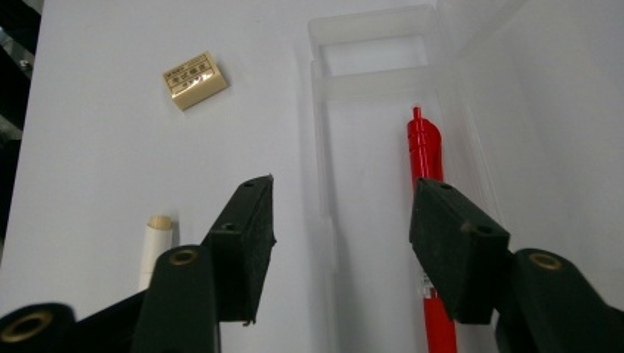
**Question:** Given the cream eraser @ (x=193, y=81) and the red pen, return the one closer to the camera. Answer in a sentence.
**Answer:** That would be the red pen.

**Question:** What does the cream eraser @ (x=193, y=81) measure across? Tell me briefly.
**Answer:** Just about 0.03 m.

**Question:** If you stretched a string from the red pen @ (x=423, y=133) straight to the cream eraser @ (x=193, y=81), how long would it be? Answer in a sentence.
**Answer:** My estimate is 0.13 m.

